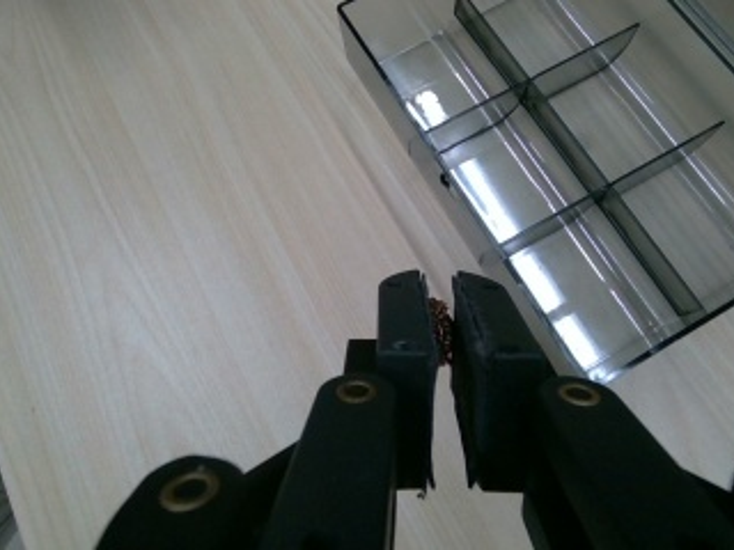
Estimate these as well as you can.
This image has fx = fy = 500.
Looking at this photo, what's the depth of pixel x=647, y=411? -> about 19.9 centimetres
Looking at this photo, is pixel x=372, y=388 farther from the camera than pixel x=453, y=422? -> no
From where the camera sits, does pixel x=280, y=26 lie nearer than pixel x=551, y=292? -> no
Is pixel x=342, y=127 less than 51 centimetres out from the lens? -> yes
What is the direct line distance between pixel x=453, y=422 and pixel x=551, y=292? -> about 7.1 centimetres
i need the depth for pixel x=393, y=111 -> about 21.8 centimetres
